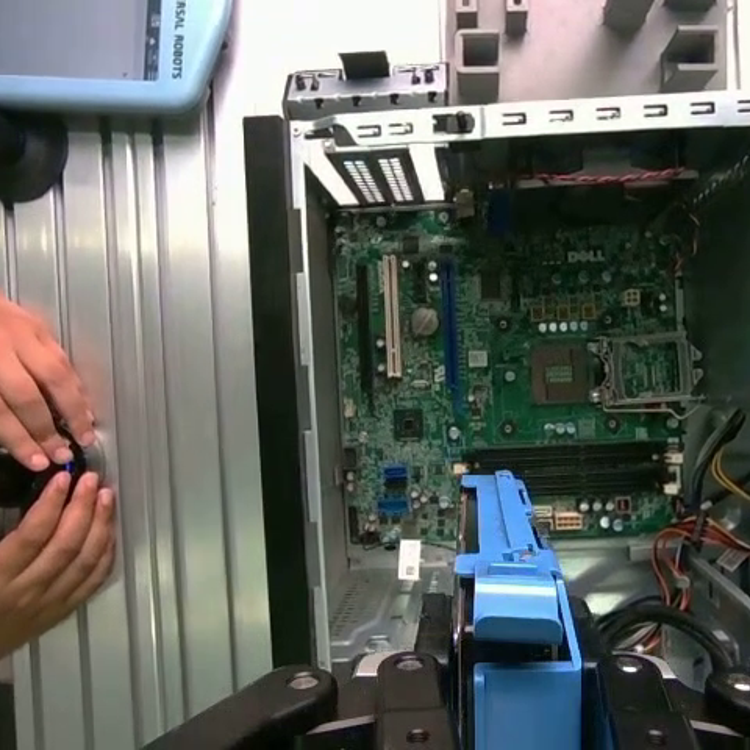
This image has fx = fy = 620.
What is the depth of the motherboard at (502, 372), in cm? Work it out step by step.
Actual size ~ 24.7 cm
Opposite edges: (341, 378), (693, 367)
Size in the image = sqrt((693 - 341)**2 + (378 - 367)**2) = 352 px
Depth = focal length * actual size / size in the image = 620 * 24.7 / 352 = 43.5 cm
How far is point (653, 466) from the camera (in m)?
0.440
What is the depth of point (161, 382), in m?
0.470
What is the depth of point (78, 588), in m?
0.450
